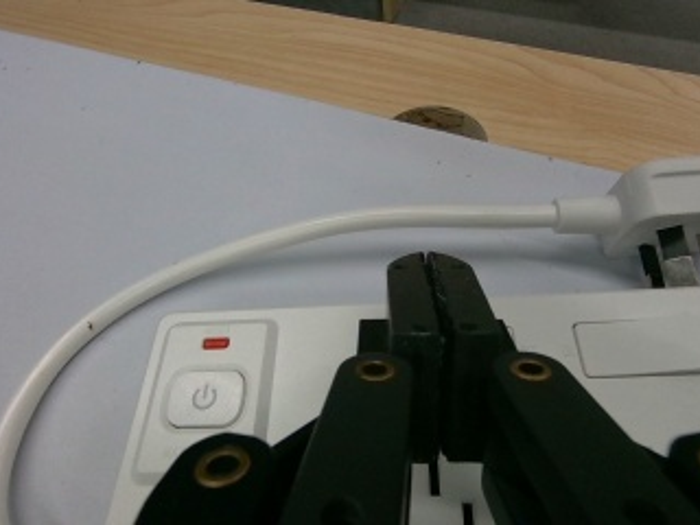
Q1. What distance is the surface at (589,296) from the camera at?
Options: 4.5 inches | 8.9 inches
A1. 4.5 inches

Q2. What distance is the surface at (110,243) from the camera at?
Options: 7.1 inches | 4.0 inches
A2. 7.1 inches

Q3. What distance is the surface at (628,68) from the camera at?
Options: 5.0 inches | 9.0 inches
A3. 9.0 inches

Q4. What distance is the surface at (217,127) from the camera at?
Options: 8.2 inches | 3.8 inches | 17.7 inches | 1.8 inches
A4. 8.2 inches

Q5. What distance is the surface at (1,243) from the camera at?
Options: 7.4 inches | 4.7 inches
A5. 7.4 inches

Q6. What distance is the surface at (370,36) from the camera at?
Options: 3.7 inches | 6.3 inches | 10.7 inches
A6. 10.7 inches

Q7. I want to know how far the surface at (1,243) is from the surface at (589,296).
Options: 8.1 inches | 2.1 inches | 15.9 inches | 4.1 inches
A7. 8.1 inches

